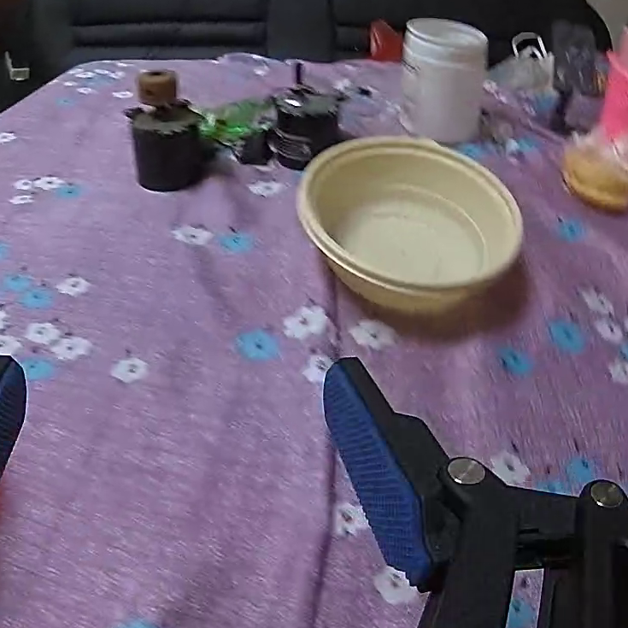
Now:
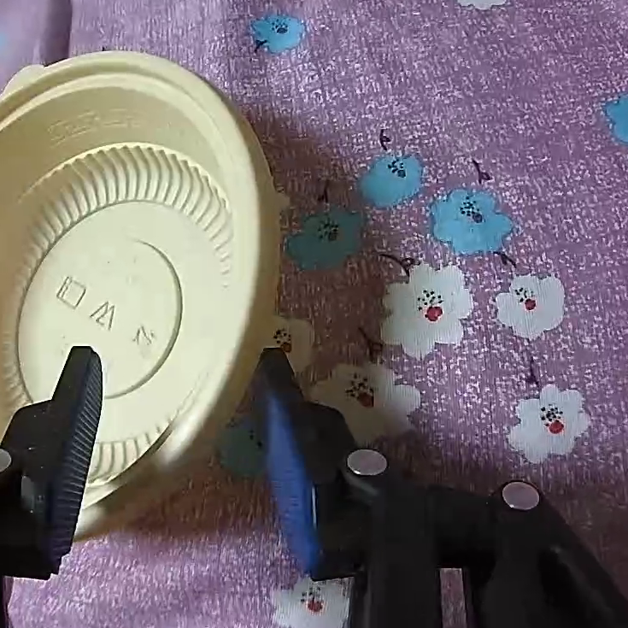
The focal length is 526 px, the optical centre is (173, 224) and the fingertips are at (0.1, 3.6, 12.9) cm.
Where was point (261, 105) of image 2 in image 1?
[511, 406]
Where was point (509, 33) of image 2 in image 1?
out of view
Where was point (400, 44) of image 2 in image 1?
[583, 393]
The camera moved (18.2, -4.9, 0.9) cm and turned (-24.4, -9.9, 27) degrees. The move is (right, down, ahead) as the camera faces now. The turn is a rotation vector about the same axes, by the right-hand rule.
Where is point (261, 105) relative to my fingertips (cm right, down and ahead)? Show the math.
In image 1: (511, 406)
Lens distortion: too large to triangulate
Depth by eye ≈ 17.4 cm
Right of the camera = (x - centre x) · depth / focal length = (261 - 173) · 17.4 / 526 = 2.9 cm
Down from the camera = (y - centre y) · depth / focal length = (105 - 224) · 17.4 / 526 = -3.9 cm
From the fingertips = (right, down, depth) - fingertips = (2.9, -3.9, 17.4) - (0.1, 3.6, 12.9) = (2.8, -7.5, 4.5) cm
Would the fingertips close on that exact spot? no
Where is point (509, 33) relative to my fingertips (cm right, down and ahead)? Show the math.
In image 1: out of view, so can't triangulate
Depth by eye ≈ 13.6 cm
Right of the camera ≈ 10.9 cm
Down from the camera ≈ -6.2 cm
From the fingertips = (right, down, depth) - fingertips = (10.9, -6.2, 13.6) - (0.1, 3.6, 12.9) = (10.8, -9.8, 0.7) cm
Would the fingertips close on that exact spot? no
